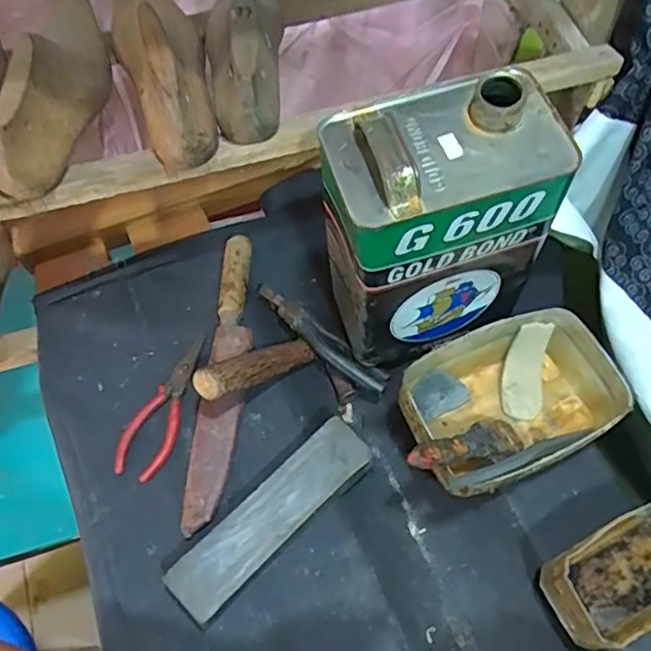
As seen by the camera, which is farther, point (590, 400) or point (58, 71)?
point (590, 400)

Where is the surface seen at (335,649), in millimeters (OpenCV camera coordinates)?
(8, 258, 492)

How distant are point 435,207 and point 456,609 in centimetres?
35.7

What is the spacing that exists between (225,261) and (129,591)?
0.319 metres

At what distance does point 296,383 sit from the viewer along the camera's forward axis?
0.626m

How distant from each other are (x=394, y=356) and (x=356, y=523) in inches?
6.31

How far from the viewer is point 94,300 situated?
0.650 meters

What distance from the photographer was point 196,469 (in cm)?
55.3

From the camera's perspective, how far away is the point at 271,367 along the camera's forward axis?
57.3 centimetres

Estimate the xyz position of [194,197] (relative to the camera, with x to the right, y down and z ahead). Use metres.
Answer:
(-0.148, -0.145, 0.700)

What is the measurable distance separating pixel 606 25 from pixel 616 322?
1.010ft

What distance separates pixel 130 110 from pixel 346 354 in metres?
0.634

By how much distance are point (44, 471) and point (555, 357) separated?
2.147 ft

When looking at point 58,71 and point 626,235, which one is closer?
point 58,71

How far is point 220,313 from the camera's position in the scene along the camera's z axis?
62.1 centimetres

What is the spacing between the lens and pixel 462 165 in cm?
43.0

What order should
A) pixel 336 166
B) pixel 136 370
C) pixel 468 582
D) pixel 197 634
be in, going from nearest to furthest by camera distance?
pixel 336 166
pixel 197 634
pixel 468 582
pixel 136 370

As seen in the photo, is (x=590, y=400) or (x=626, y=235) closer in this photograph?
(x=590, y=400)

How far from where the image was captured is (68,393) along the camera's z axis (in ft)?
1.942

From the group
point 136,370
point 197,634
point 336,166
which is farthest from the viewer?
point 136,370

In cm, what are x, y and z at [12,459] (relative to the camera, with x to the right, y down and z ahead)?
(-41.9, 17.9, 82.7)

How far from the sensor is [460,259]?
1.549 ft

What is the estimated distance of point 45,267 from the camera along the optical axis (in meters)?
0.690
